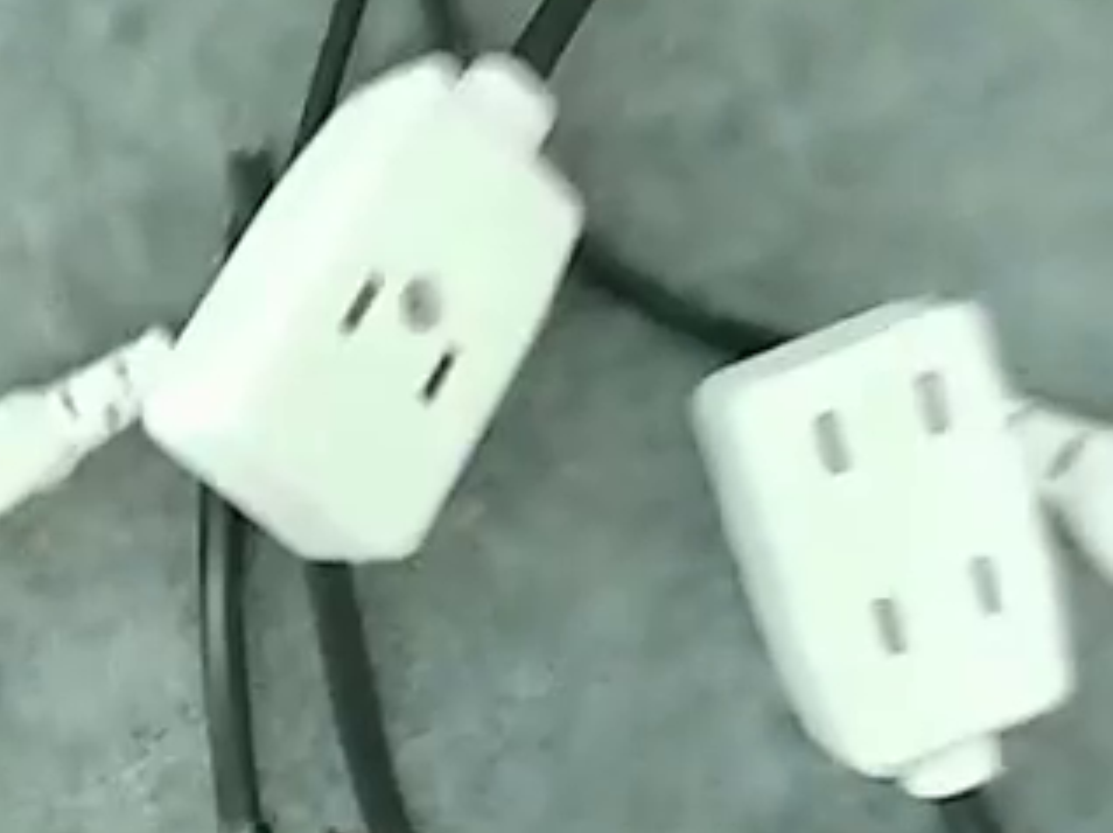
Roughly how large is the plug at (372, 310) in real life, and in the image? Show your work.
Real size ≈ 5.9 cm
Opposite edges: (256, 518), (513, 61)
Apparent size = √((513 − 256)² + (518 − 61)²) = 524 px
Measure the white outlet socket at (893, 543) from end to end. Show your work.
Real size ≈ 5.8 cm
Opposite edges: (829, 330), (966, 786)
Apparent size = √((966 − 829)² + (786 − 330)²) = 476 px
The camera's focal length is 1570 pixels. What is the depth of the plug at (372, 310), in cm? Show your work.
Distance from the camera = focal length × real size / apparent size = 1570 × 5.9 / 524 = 17.7 cm
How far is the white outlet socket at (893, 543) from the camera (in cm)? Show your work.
Distance from the camera = focal length × real size / apparent size = 1570 × 5.8 / 476 = 19.1 cm
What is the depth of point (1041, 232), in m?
0.20
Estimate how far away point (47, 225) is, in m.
0.20
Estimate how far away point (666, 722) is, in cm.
19.9
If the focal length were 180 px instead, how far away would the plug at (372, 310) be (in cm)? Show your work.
Distance from the camera = focal length × real size / apparent size = 180 × 5.9 / 524 = 2.0 cm
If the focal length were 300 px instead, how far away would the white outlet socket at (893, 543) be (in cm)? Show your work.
Distance from the camera = focal length × real size / apparent size = 300 × 5.8 / 476 = 3.7 cm
